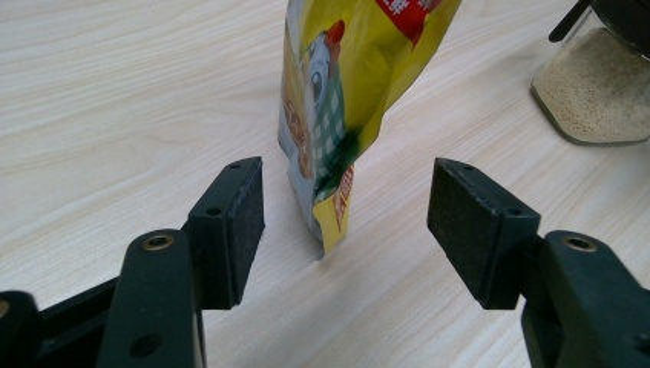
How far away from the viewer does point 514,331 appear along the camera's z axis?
0.153m

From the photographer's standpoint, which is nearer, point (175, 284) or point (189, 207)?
point (175, 284)

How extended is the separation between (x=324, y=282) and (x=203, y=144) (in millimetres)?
104

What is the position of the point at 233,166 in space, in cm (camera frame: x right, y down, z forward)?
(-2.8, -0.5, 10.1)

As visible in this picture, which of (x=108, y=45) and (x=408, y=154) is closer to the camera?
(x=408, y=154)

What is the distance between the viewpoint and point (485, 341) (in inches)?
5.85

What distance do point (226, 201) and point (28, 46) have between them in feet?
0.785

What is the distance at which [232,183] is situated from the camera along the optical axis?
9.0cm

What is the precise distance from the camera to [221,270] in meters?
0.078

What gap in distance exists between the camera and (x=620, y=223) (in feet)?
0.651

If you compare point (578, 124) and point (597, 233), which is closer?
point (597, 233)

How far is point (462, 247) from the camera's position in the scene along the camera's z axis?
0.295 feet

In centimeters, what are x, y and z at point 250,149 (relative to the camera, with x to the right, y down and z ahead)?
(-4.3, -2.0, 19.3)

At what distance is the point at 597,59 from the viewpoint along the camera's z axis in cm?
21.3

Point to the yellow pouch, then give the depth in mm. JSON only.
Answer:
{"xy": [345, 98], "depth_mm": 90}

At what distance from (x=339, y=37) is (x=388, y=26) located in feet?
0.081

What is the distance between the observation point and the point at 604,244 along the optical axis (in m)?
0.070

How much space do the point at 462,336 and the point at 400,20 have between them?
137 millimetres
